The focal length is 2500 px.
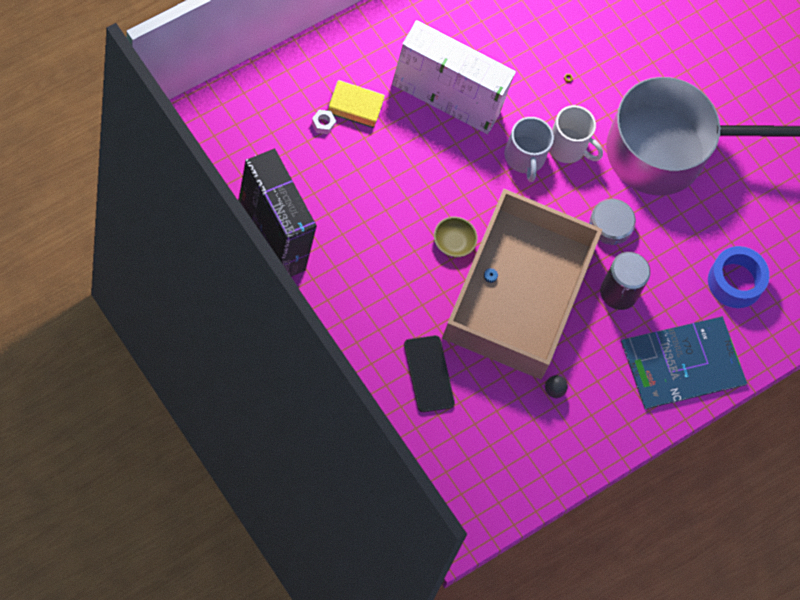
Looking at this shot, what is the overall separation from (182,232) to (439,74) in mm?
574

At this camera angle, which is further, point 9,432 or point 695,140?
point 9,432

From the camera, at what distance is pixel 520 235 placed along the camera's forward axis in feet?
15.50

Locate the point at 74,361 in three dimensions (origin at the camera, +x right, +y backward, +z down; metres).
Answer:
(-0.700, -5.369, 0.132)

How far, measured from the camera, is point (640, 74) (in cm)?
490.3

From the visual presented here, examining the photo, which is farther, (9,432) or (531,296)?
(9,432)

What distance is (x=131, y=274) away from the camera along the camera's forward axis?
5.05m

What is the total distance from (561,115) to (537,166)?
107 millimetres

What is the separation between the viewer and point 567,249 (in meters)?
4.73

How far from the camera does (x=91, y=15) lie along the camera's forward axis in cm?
570.8

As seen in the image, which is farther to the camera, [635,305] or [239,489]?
[239,489]

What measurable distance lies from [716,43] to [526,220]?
572mm

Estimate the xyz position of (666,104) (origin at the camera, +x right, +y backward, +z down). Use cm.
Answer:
(51.9, -486.1, -38.1)

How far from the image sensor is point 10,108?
219.97 inches

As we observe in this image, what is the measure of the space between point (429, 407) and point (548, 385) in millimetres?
223

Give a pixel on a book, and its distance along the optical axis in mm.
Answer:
[683,362], 4658 mm

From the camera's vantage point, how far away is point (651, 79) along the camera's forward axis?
476.9 centimetres

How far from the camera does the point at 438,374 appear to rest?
458.2cm
